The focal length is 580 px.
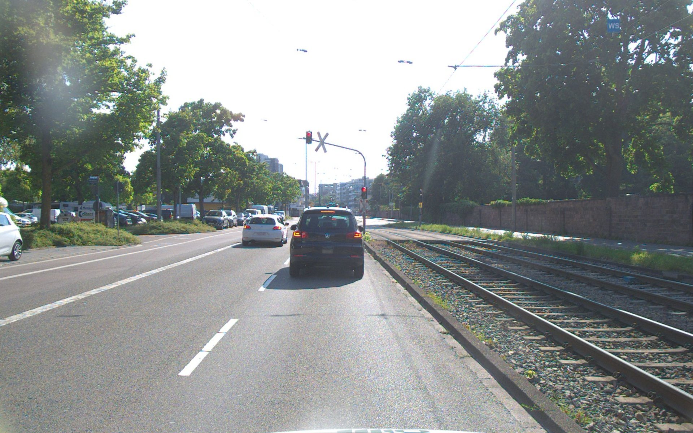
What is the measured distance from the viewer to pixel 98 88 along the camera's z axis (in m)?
26.4

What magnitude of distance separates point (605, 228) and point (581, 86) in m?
7.21

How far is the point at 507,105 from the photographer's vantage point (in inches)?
1384

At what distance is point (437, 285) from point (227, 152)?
51.0m

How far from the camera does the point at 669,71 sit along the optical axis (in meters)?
24.2

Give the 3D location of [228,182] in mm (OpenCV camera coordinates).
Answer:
(-14647, -3459, 69019)

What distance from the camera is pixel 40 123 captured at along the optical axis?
25.8m

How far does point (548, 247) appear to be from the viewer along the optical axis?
2303 cm

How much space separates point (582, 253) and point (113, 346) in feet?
55.7

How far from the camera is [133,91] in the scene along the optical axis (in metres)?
27.4

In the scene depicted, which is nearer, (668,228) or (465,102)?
(668,228)

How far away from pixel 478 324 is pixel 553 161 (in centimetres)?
2815

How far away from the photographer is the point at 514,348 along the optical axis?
668cm

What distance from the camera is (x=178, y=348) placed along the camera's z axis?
652 cm

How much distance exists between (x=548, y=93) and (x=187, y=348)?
2615 cm

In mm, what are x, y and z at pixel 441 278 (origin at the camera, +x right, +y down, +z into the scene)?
(2223, 1535, 14449)

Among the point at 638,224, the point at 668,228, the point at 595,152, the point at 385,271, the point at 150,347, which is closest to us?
the point at 150,347

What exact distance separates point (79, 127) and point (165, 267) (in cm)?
1246

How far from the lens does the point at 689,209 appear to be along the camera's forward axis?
23.4 m

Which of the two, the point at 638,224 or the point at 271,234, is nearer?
the point at 271,234

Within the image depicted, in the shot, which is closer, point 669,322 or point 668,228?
point 669,322

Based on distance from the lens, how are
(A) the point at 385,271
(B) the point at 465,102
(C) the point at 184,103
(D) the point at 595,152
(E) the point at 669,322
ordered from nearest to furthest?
1. (E) the point at 669,322
2. (A) the point at 385,271
3. (D) the point at 595,152
4. (C) the point at 184,103
5. (B) the point at 465,102

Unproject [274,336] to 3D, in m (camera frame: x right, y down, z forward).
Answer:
(-0.97, 1.46, 7.24)
